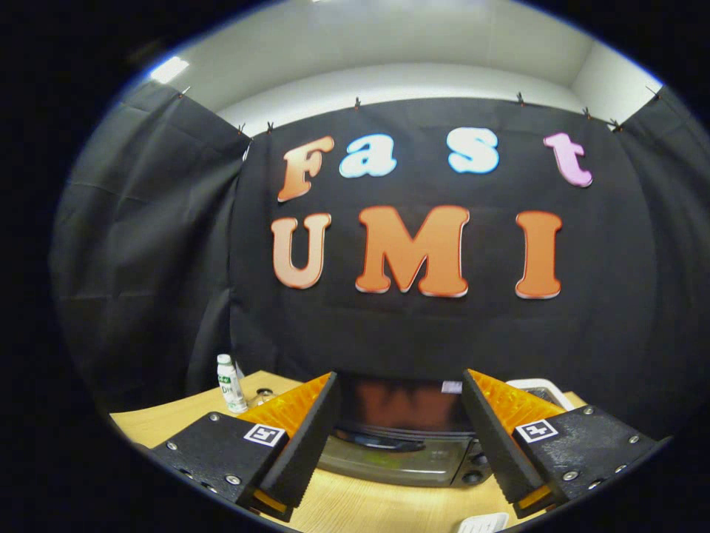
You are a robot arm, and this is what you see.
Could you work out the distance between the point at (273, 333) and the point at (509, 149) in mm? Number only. 1136
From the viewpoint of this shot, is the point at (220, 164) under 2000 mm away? Yes
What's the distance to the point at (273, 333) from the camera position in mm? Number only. 862
